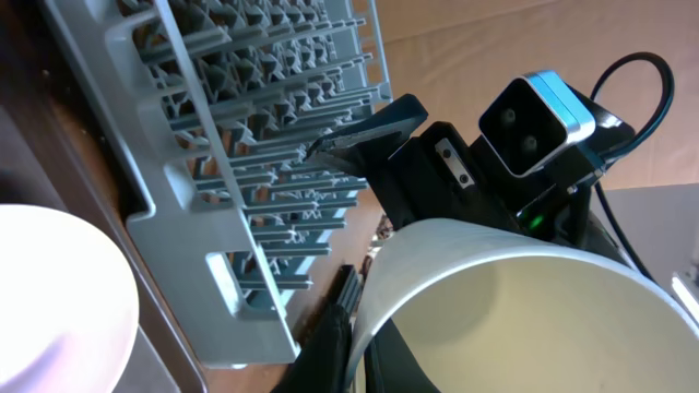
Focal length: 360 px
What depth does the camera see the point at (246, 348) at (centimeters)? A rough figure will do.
Close to 29 centimeters.
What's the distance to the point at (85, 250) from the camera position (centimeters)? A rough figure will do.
The point at (85, 250) sits about 19 centimeters away.
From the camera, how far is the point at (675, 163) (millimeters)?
728 millimeters.
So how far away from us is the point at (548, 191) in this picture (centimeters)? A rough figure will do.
It's 24 centimeters away.
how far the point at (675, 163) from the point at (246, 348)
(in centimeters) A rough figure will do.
approx 90 centimeters
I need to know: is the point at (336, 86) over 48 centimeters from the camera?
yes
